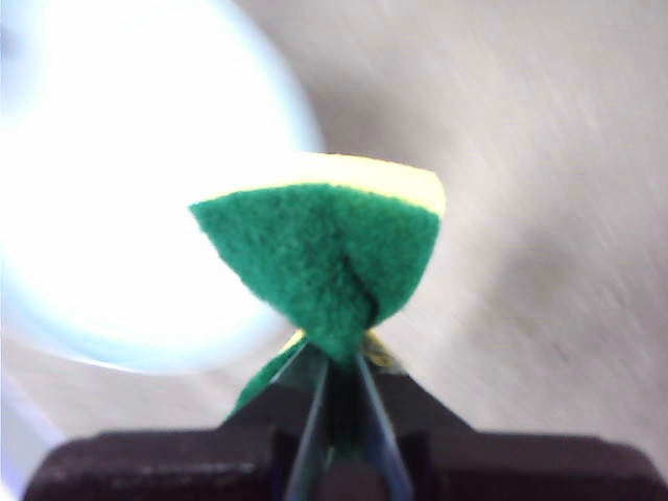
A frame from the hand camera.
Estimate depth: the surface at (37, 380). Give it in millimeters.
Roughly 340 mm.

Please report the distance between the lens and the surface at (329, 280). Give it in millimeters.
Its depth is about 113 mm.

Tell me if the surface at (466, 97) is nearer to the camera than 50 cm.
Yep

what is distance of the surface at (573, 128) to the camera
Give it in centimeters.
32.8 cm.

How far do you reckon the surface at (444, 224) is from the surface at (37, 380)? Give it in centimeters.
Around 31.1 cm, point to point.

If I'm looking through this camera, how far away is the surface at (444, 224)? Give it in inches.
Roughly 12.8 in.

